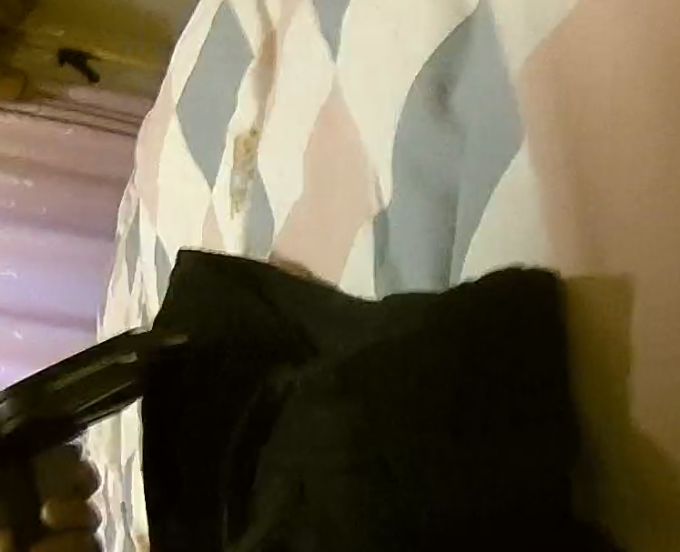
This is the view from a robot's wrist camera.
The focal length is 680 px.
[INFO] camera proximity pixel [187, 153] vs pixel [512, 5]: pixel [512, 5]
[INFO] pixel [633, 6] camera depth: 17.0 cm
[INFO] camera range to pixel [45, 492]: 33.7 cm
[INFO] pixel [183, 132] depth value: 71.3 cm
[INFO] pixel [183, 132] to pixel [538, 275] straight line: 60.0 cm
